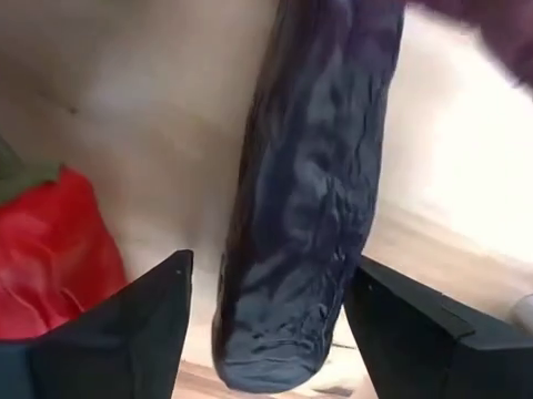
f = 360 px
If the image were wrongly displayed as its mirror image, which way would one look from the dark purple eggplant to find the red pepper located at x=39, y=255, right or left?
right
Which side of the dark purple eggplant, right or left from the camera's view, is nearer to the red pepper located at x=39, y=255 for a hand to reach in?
left
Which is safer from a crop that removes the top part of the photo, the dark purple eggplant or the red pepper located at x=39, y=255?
the red pepper
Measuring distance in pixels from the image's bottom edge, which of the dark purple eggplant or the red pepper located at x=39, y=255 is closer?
the red pepper
